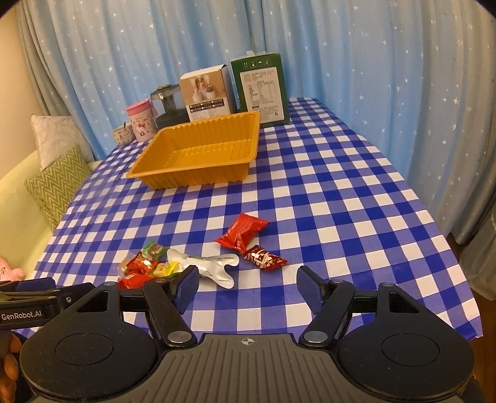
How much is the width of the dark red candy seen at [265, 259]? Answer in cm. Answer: roughly 2.3 centimetres
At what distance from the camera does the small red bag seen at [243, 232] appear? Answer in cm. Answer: roughly 30.5 centimetres
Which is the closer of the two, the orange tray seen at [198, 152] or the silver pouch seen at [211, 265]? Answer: the silver pouch
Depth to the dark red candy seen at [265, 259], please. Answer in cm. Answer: roughly 28.0 centimetres
